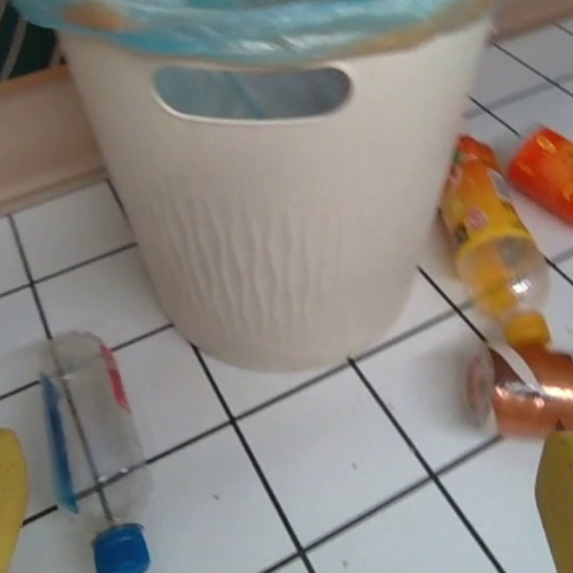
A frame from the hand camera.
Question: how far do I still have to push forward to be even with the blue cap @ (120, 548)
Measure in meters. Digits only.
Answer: 0.17

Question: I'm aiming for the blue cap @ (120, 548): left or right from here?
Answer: left

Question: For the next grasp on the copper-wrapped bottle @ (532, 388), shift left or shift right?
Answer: right

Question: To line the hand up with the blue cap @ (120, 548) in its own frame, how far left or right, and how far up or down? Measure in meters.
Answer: 0.09 to the left / 0.25 down

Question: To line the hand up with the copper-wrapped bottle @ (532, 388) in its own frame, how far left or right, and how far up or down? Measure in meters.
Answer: 0.16 to the right / 0.19 down

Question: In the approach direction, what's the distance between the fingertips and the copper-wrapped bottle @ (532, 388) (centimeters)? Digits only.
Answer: 24

